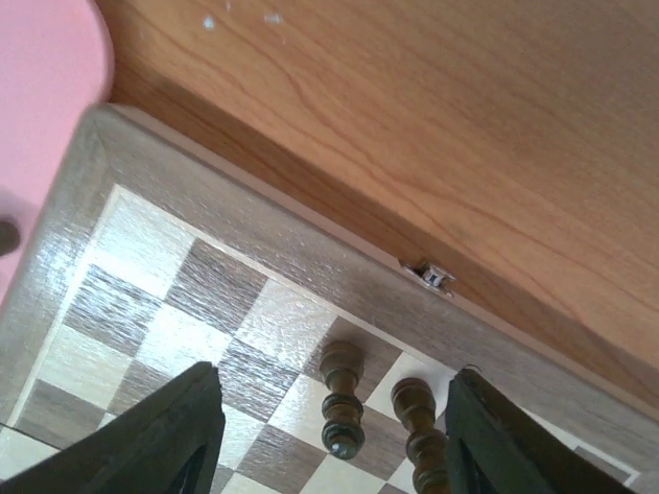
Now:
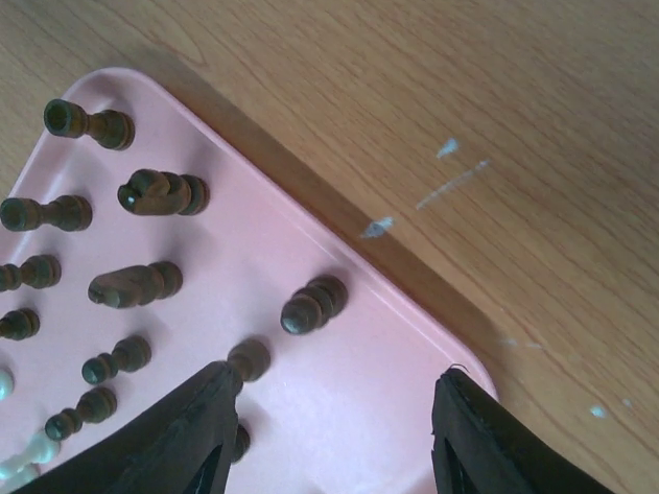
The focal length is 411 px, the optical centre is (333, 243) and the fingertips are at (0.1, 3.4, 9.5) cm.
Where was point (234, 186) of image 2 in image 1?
out of view
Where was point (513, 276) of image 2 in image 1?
out of view
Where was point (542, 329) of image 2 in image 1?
out of view
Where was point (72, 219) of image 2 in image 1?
out of view
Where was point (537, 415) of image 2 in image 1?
[161, 41]
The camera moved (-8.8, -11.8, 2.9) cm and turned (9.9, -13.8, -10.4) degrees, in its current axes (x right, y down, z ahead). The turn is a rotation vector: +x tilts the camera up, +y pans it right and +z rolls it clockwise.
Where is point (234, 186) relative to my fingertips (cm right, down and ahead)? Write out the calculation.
Same point in image 1: out of view, so can't triangulate
Depth by eye ≈ 16.8 cm
Right of the camera = (x − centre x) × depth / focal length = (234 − 333) × 16.8 / 411 = -4.0 cm
Down from the camera = (y − centre y) × depth / focal length = (186 − 243) × 16.8 / 411 = -2.3 cm
Offset = (right, down, depth) − fingertips = (-4.0, -2.3, 16.8) − (0.1, 3.4, 9.5) = (-4.1, -5.7, 7.3) cm
Between the fingers? no
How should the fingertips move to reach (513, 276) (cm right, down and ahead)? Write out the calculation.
Same point in image 1: out of view, so can't triangulate
Depth by eye ≈ 14.6 cm
Right of the camera = (x − centre x) × depth / focal length = (513 − 333) × 14.6 / 411 = 6.4 cm
Down from the camera = (y − centre y) × depth / focal length = (276 − 243) × 14.6 / 411 = 1.2 cm
Offset = (right, down, depth) − fingertips = (6.4, 1.2, 14.6) − (0.1, 3.4, 9.5) = (6.3, -2.2, 5.1) cm
Between the fingers? no
